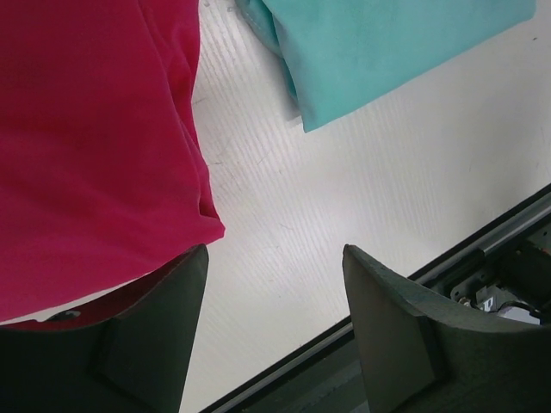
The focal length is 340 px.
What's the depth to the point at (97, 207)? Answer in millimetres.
171 millimetres
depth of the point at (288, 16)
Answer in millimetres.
176 millimetres
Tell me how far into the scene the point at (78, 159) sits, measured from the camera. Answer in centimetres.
16.0 centimetres
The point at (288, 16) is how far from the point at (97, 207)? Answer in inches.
5.5 inches
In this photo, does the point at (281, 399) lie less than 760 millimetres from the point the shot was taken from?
Yes
